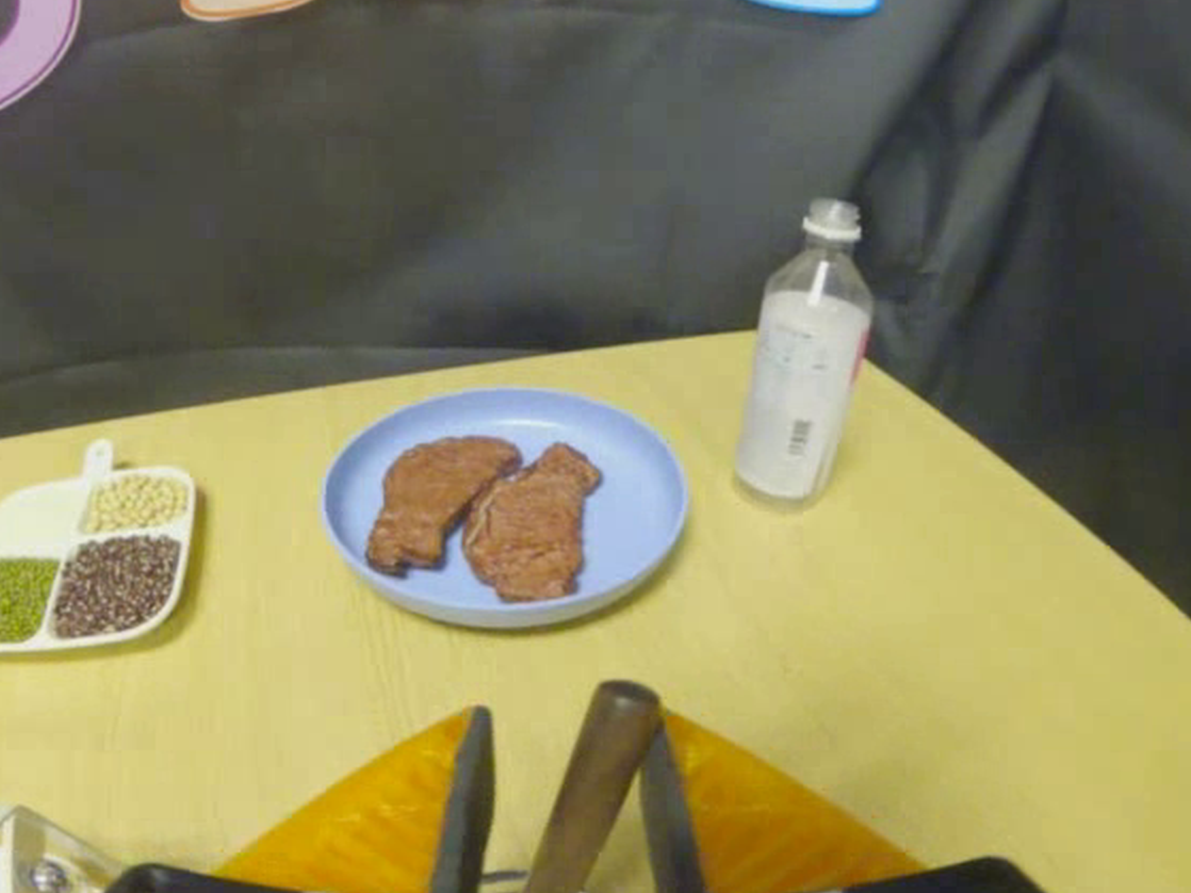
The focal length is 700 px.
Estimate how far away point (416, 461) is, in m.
0.450
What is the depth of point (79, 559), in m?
0.336
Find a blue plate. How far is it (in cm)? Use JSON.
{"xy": [635, 514], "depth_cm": 41.2}
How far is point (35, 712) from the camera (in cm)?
25.4
